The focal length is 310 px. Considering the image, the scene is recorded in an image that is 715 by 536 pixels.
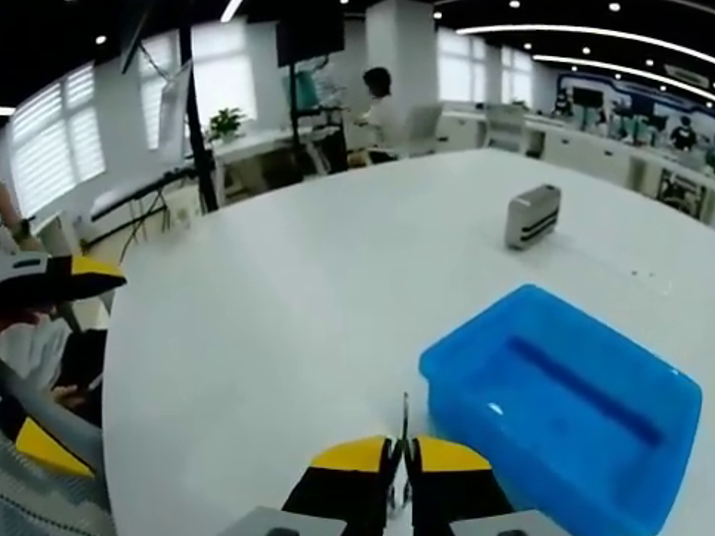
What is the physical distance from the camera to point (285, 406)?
8.13 inches

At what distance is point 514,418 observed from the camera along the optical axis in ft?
0.562

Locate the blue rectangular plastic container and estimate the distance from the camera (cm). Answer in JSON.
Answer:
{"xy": [566, 411], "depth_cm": 16.4}

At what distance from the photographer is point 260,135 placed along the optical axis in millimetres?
2493

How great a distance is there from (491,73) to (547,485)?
679.8 centimetres

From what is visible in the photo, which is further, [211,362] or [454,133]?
[454,133]

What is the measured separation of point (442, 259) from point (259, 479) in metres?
0.298

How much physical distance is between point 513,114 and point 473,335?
2929mm

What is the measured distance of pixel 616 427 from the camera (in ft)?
0.456

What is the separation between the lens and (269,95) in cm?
392.1

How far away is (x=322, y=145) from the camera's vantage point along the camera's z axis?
234.2 centimetres

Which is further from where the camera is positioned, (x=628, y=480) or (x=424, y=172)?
(x=424, y=172)

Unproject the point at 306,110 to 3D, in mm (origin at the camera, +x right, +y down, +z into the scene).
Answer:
(-317, -914, 1639)

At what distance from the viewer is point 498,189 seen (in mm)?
583

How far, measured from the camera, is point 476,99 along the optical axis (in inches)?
203.41

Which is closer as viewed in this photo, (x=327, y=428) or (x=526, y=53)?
(x=327, y=428)

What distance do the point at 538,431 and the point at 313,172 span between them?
2381 mm

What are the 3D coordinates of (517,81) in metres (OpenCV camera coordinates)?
(3.116, -3.922, 4.980)
